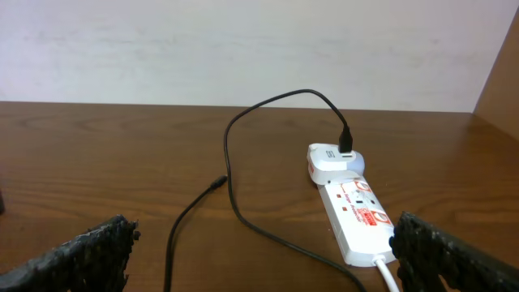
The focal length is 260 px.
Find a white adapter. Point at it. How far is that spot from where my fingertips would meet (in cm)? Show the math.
Where the fingertips would meet: pixel (256, 241), depth ≈ 9.5 cm
White adapter: pixel (359, 219), depth ≈ 28.9 cm
Ahead = object depth - fingertip depth = 28.9 - 9.5 = 19.4 cm
Right of the fingertips ≈ 11.3 cm
Down from the fingertips ≈ 4.8 cm
Total distance = √(ahead² + right² + down²) = √(19.4² + 11.3² + 4.8²) = 23.0 cm
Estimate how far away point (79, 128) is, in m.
0.52
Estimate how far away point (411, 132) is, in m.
0.53
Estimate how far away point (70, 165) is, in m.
0.41
